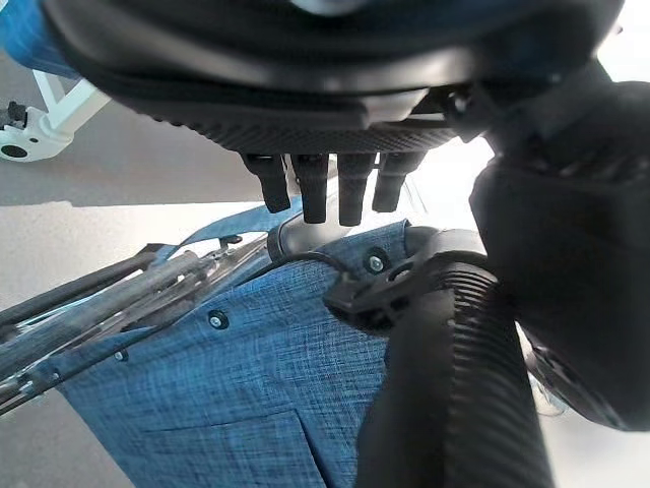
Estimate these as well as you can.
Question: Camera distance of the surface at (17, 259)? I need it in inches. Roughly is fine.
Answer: 21 inches

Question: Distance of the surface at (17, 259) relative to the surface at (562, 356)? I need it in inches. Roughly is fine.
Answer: 30 inches

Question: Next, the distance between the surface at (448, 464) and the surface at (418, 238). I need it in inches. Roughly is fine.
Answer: 4 inches

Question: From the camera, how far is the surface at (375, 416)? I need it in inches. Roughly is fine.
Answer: 2 inches

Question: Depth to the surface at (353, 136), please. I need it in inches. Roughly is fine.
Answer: 3 inches

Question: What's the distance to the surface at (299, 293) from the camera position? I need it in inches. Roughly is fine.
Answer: 6 inches

